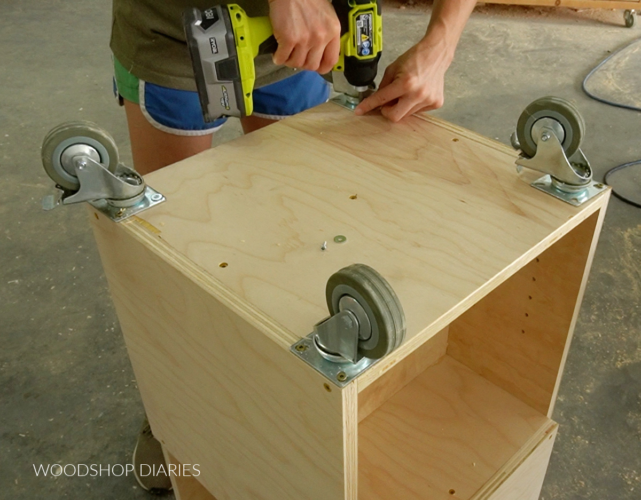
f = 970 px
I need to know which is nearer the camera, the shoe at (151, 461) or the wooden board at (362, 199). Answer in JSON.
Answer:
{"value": "wooden board"}
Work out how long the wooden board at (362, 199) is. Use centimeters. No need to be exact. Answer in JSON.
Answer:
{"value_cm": 47}
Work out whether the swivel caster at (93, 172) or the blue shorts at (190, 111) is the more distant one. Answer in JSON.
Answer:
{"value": "blue shorts"}
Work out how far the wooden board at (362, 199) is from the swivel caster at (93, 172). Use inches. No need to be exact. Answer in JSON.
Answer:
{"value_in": 11}
